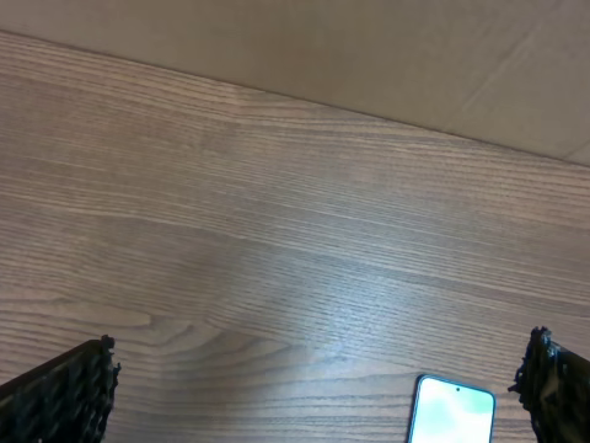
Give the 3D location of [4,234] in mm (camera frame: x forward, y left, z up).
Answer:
(385, 277, -12)

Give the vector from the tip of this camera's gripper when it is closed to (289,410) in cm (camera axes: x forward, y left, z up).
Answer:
(26.9, 0.7, -13.9)

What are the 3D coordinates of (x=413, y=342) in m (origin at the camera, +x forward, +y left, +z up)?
(0.387, -0.116, -0.118)

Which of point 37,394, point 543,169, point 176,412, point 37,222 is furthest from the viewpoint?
point 543,169

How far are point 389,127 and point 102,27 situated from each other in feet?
1.02

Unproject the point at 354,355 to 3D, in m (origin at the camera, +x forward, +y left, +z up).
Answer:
(0.380, -0.057, -0.128)

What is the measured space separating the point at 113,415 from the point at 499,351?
0.37m

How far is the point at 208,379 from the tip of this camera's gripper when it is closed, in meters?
0.30

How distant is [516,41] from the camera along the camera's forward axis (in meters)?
0.31

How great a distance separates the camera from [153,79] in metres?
0.43

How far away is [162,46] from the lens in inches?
16.02

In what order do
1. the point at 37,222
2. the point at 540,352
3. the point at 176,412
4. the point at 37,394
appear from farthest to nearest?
the point at 37,222
the point at 176,412
the point at 540,352
the point at 37,394

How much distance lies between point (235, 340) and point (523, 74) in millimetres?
350

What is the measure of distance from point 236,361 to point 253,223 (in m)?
0.13

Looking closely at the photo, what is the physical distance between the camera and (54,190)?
0.40 meters

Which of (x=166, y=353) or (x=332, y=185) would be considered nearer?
(x=166, y=353)

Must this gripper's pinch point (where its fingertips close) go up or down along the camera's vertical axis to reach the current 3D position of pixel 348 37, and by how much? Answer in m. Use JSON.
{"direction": "up", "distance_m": 0.193}

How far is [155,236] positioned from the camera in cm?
39.4

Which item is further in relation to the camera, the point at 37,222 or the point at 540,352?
the point at 37,222

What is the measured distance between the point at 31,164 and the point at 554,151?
0.56m

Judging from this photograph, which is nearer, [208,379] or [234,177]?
[208,379]

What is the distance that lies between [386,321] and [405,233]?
92mm

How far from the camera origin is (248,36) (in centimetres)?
36.9

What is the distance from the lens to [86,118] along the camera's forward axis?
41.9 centimetres

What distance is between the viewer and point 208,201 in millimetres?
407

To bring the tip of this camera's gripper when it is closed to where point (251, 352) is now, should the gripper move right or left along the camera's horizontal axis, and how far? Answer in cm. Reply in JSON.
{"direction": "left", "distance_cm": 4.2}

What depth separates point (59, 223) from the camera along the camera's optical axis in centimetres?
39.1
